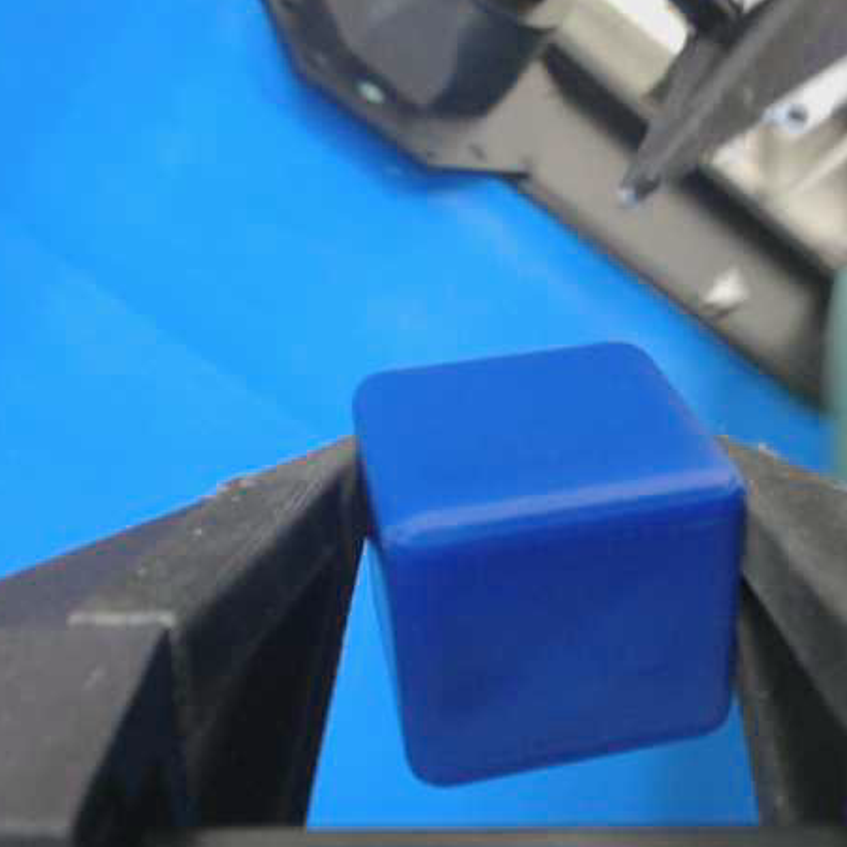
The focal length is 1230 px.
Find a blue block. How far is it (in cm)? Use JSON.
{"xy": [558, 507], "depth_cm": 12.9}
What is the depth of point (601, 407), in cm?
14.8
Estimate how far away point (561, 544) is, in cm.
12.9
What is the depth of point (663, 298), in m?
0.751
